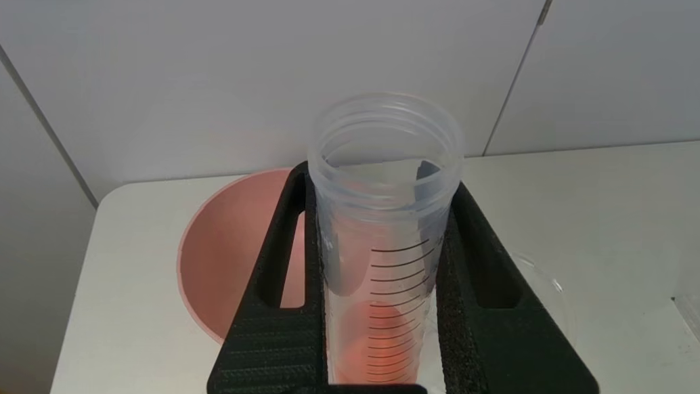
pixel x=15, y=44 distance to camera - 29 cm
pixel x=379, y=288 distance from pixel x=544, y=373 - 5 cm
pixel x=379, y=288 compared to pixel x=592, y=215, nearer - pixel x=379, y=288
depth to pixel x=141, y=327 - 34 cm
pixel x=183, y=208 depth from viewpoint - 41 cm
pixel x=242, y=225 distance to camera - 35 cm
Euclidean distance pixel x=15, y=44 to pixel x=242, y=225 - 20 cm
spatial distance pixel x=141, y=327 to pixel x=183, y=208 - 12 cm
